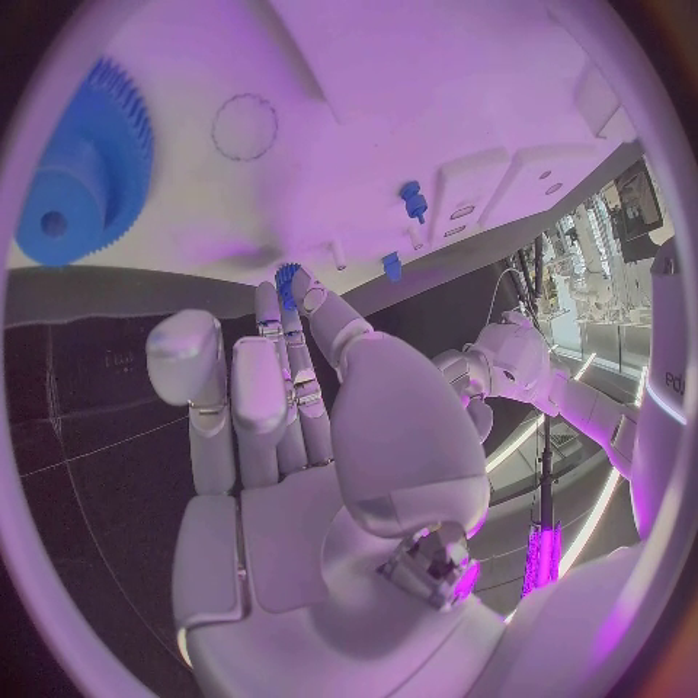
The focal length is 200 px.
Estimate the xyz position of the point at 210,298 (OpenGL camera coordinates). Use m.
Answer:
(-0.123, 0.037, -0.156)

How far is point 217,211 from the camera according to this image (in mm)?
77

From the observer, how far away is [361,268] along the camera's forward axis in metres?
0.233

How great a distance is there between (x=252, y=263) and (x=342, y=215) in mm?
73

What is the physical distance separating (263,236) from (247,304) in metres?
0.114

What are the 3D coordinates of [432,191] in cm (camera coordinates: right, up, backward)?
(6.6, 9.2, -11.8)

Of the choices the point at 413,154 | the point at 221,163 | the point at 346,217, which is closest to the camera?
the point at 221,163

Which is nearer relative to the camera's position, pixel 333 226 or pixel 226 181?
pixel 226 181

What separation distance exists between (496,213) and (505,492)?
353.7 centimetres

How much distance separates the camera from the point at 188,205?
64 mm

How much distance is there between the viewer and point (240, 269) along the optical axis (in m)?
0.136

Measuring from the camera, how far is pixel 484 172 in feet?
0.305

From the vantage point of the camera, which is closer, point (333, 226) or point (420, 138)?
point (420, 138)

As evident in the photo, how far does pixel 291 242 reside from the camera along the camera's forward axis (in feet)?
0.432

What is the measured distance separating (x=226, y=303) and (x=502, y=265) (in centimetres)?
91.4

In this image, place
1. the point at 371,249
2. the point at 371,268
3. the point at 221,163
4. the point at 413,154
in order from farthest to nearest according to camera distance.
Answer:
1. the point at 371,268
2. the point at 371,249
3. the point at 413,154
4. the point at 221,163

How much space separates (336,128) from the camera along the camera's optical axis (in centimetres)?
6.1

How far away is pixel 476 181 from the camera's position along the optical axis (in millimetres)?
102

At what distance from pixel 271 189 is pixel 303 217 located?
0.032 m

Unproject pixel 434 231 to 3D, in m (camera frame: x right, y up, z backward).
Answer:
(0.091, 0.093, -0.172)

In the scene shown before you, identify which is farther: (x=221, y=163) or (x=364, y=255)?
(x=364, y=255)

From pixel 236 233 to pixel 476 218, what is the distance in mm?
218

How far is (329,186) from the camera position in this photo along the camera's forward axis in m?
0.093
